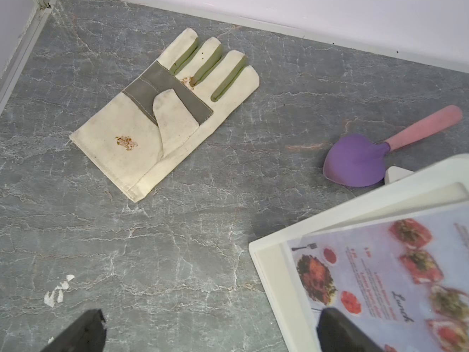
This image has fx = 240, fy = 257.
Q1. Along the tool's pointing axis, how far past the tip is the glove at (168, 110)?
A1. 28.4 centimetres.

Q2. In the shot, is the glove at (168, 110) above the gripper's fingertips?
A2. Yes.

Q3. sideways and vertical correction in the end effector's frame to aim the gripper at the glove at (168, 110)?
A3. Left 5.2 centimetres, up 2.7 centimetres.

